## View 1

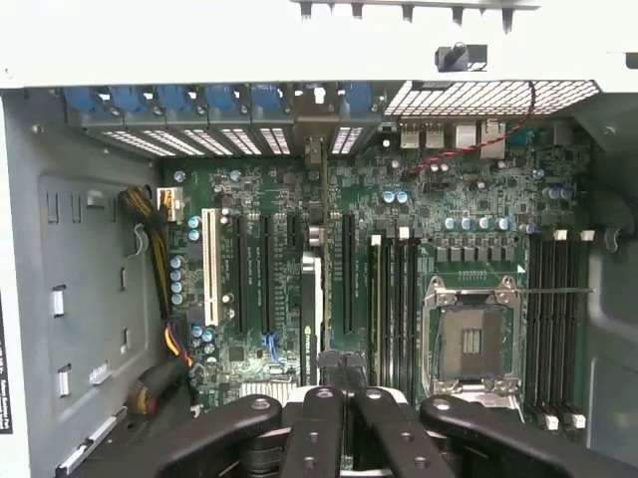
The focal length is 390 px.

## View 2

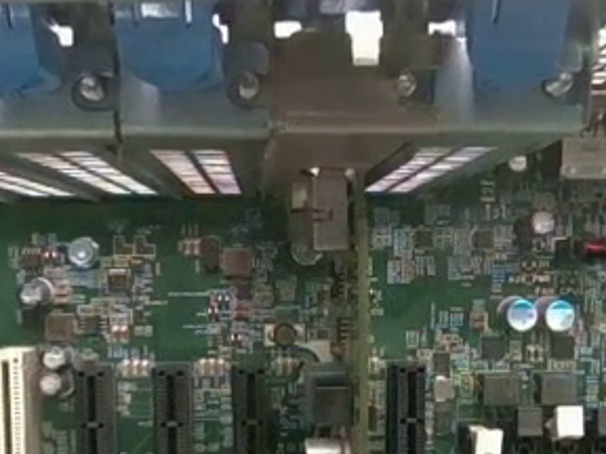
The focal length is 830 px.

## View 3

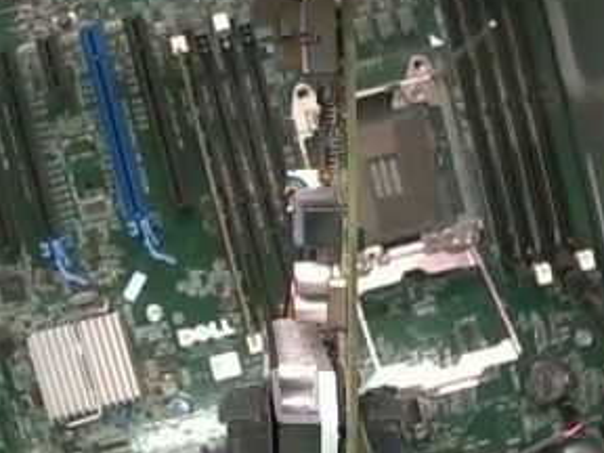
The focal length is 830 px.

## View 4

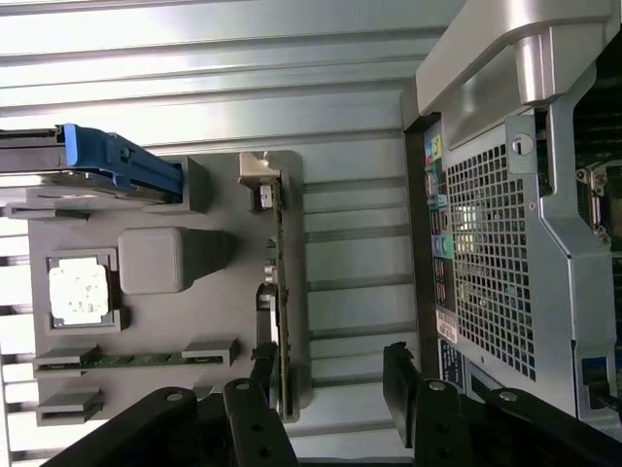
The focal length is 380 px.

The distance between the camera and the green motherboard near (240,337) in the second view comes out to 21.7 cm.
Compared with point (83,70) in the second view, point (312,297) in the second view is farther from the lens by 11.1 cm.
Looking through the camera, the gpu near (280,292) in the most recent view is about 22.9 cm away.
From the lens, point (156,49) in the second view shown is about 10.0 cm away.
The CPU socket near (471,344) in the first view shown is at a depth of 30.2 cm.
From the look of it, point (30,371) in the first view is 16.0 cm from the camera.
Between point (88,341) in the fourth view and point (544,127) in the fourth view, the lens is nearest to point (544,127) in the fourth view.
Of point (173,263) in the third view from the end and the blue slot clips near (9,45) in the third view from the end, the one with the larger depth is point (173,263) in the third view from the end.
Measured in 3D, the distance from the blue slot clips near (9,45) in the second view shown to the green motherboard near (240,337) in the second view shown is 13.0 cm.
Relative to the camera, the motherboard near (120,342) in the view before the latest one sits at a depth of 38.0 cm.
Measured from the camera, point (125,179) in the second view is 17.0 cm away.
